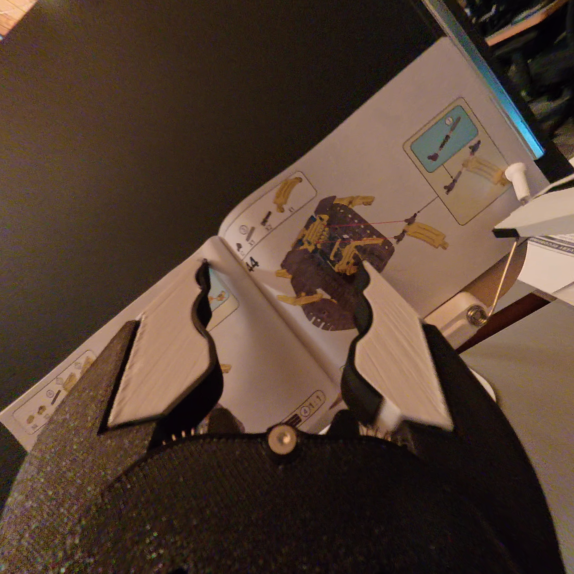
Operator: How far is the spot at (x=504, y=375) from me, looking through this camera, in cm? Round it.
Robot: 23
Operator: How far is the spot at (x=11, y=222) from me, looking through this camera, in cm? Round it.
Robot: 15
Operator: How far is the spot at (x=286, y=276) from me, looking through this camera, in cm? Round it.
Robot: 13
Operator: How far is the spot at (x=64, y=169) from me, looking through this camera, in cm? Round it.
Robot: 14
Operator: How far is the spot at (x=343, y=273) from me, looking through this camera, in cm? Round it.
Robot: 13
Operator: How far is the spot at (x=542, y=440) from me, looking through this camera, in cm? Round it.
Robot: 18
